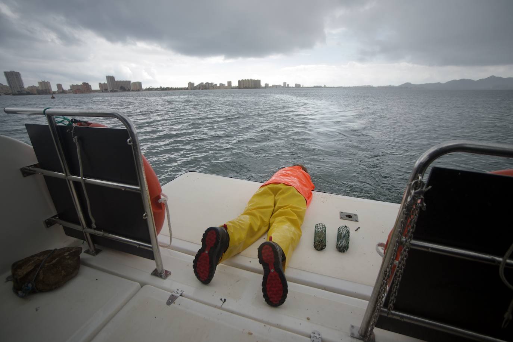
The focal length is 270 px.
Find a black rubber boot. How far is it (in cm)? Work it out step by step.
Location: (273, 273)
Edges: (269, 241), (277, 306)
Span in the image = sqrt((277 - 269)^2 + (306 - 241)^2) = 65 px
Actual span: about 30.2 cm
Distance = focal length * actual span / span in the image = 270 * 30.2 / 65 = 125.4 cm
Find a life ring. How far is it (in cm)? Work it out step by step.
Location: (151, 186)
Edges: (97, 123), (164, 217)
Span in the image = sqrt((164 - 97)^2 + (217 - 123)^2) = 115 px
Actual span: about 58.6 cm
Distance = focal length * actual span / span in the image = 270 * 58.6 / 115 = 137.6 cm
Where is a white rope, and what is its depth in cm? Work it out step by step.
Location: (81, 177)
Edges: (73, 127), (93, 229)
Span in the image = sqrt((93 - 73)^2 + (229 - 127)^2) = 104 px
Actual span: about 53.5 cm
Distance = focal length * actual span / span in the image = 270 * 53.5 / 104 = 138.9 cm
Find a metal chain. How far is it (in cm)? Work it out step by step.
Location: (407, 240)
Edges: (389, 314), (422, 179)
Span in the image = sqrt((422 - 389)^2 + (314 - 179)^2) = 139 px
Actual span: about 46.0 cm
Distance = focal length * actual span / span in the image = 270 * 46.0 / 139 = 89.4 cm
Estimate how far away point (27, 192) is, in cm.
149.1
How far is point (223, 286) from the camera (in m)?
1.371
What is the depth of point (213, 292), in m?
1.334
